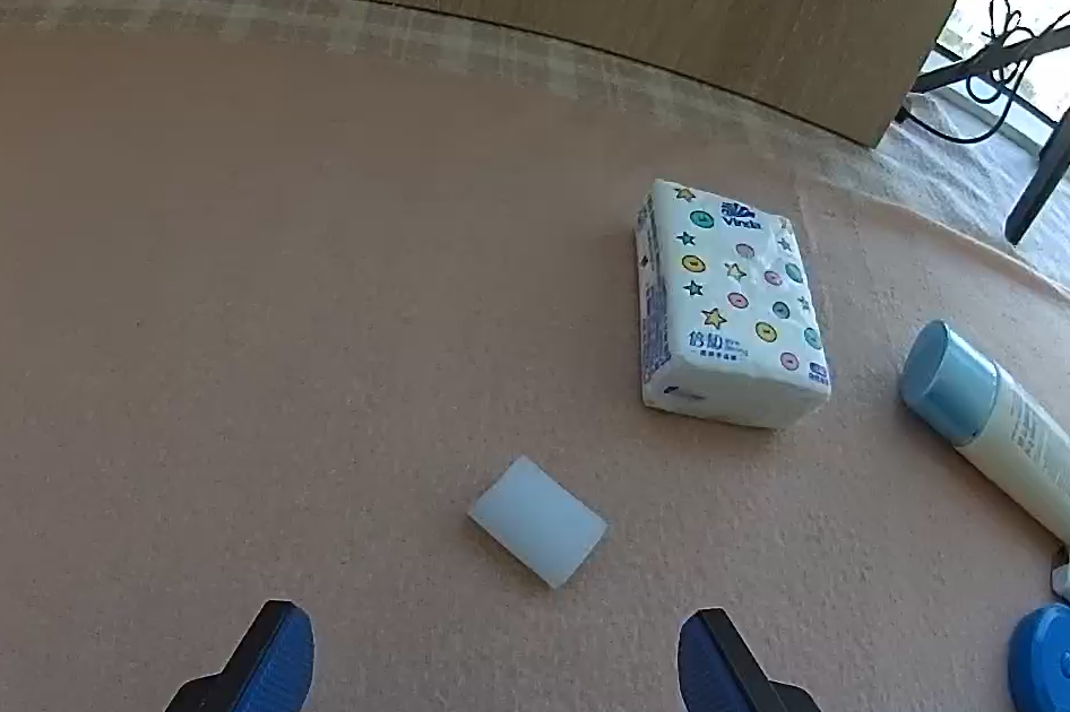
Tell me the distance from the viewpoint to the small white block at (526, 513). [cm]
The depth is 16.6 centimetres.

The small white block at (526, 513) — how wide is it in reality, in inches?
Around 0.8 inches, I'd say.

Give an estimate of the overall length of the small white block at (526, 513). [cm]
2.9 centimetres.

